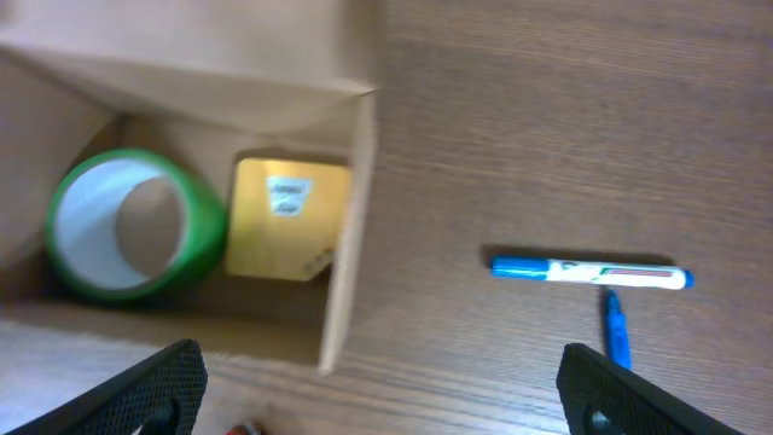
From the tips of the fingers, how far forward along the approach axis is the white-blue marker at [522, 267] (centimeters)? Around 15.8cm forward.
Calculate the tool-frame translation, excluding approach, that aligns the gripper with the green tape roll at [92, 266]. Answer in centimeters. Move the gripper 18.3cm to the left and 5.8cm down.
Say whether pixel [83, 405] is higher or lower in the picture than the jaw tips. In the picture, pixel [83, 405] appears lower than the jaw tips.
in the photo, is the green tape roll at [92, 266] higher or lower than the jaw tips In the photo, the green tape roll at [92, 266] appears higher than the jaw tips.
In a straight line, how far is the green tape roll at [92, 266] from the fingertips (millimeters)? 234mm in a straight line.
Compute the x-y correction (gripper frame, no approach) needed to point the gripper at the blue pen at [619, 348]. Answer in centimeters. In the gripper's frame, pointing the fingers straight at the blue pen at [619, 348] calls for a shift of 16.3cm to the right and 12.4cm down.
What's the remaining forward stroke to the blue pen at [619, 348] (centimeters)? Roughly 13.7cm ahead of the tips.
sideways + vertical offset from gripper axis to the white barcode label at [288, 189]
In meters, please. You'd move 0.066m to the left and 0.023m down.
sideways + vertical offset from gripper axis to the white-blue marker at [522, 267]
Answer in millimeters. Shift 95mm to the right and 72mm down.
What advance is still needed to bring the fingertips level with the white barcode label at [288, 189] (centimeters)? It's 17.8cm.
